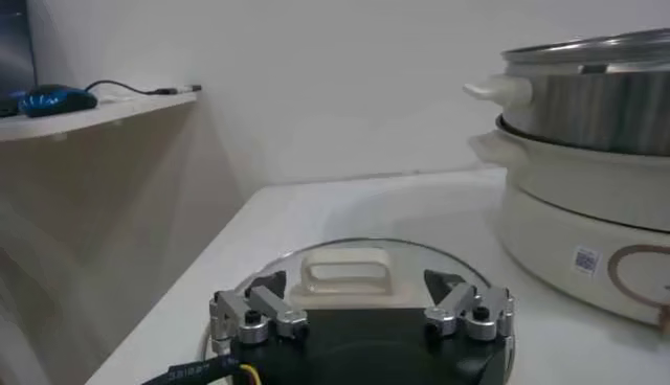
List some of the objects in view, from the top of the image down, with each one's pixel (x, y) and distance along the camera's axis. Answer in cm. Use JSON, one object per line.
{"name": "stainless steel steamer pot", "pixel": [602, 93], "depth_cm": 24.0}
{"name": "blue computer mouse", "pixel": [42, 100], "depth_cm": 44.4}
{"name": "white electric cooker", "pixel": [582, 137], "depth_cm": 26.0}
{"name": "glass lid", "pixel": [342, 273], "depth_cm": 33.8}

